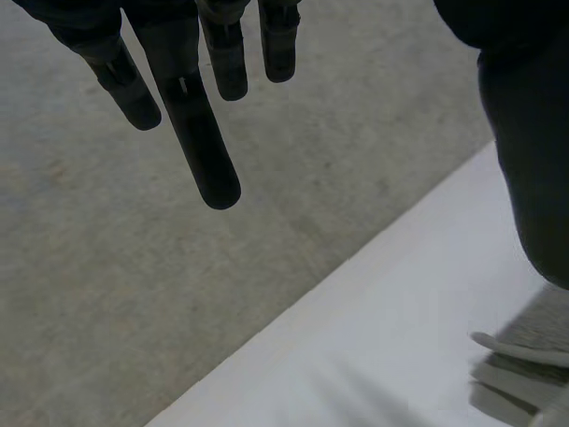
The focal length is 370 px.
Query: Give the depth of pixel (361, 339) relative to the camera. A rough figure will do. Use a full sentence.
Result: Along the camera's viewing axis, pixel (361, 339) is 40 centimetres out.
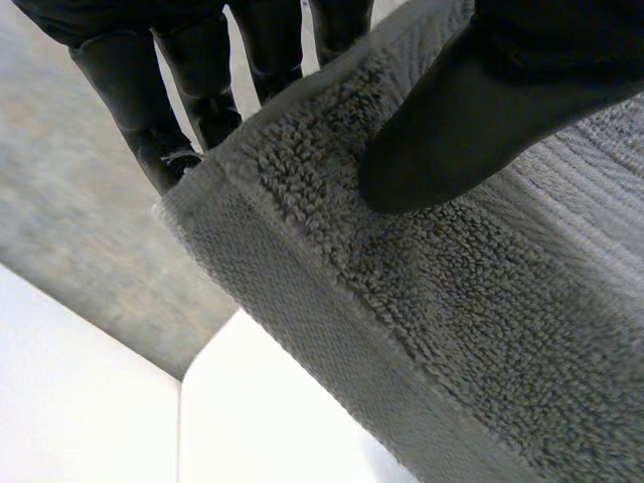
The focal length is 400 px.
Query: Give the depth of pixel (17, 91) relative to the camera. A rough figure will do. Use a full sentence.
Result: Along the camera's viewing axis, pixel (17, 91) is 52 centimetres out.
